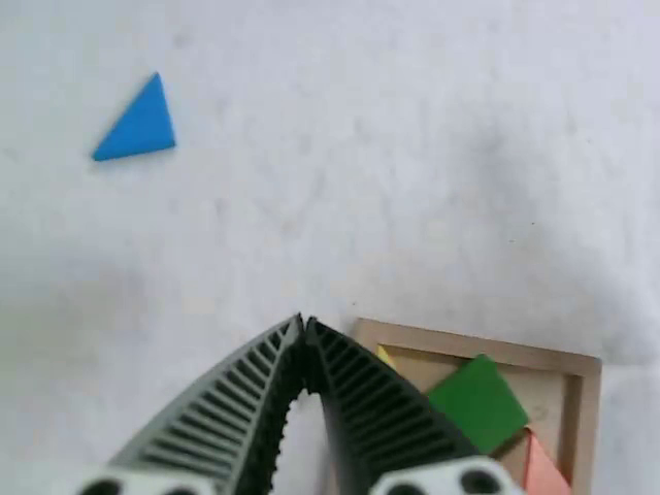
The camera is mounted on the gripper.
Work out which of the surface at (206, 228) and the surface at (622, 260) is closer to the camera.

surface at (206, 228)

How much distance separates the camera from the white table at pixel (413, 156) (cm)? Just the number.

22.8

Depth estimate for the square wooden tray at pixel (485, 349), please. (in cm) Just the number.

21.1

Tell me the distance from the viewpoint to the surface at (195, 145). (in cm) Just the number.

21.2

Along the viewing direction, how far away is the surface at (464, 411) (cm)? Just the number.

20.4

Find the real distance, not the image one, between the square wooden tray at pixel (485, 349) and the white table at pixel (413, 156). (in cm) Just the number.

9.7

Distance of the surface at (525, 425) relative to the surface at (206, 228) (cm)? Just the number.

16.6

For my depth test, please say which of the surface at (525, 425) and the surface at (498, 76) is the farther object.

surface at (498, 76)

